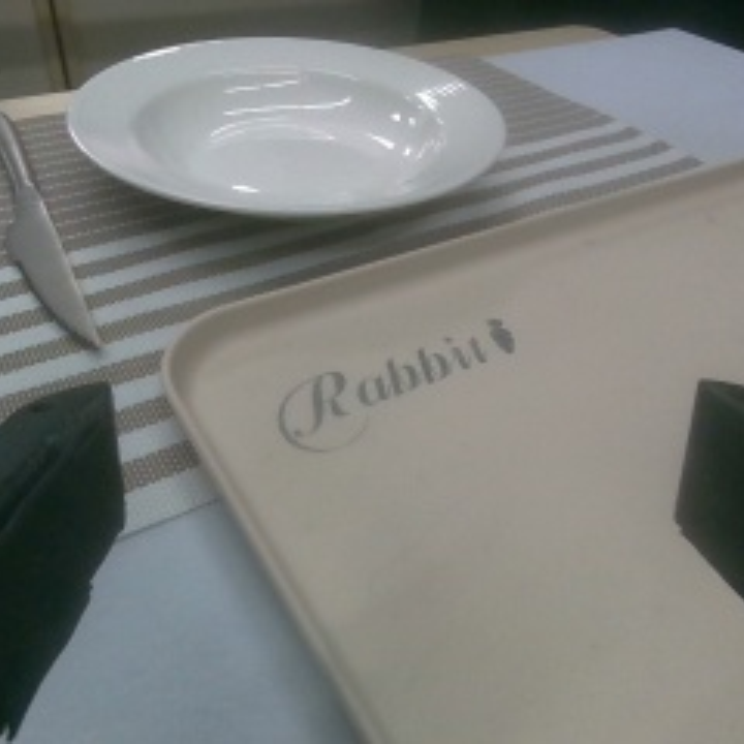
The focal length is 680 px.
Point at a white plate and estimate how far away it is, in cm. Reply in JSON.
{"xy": [283, 128], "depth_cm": 37.8}
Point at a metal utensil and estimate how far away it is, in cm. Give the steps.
Pixel: (35, 249)
Opposite edges: (6, 241), (52, 222)
Size in the image = sqrt((52 - 6)**2 + (241 - 222)**2) = 50 px
Physical size ~ 2.0 cm
Distance from the camera = focal length * physical size / size in the image = 680 * 2.0 / 50 = 27.2 cm
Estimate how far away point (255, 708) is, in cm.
15.4
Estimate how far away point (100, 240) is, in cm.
29.4
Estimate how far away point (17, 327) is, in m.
0.246
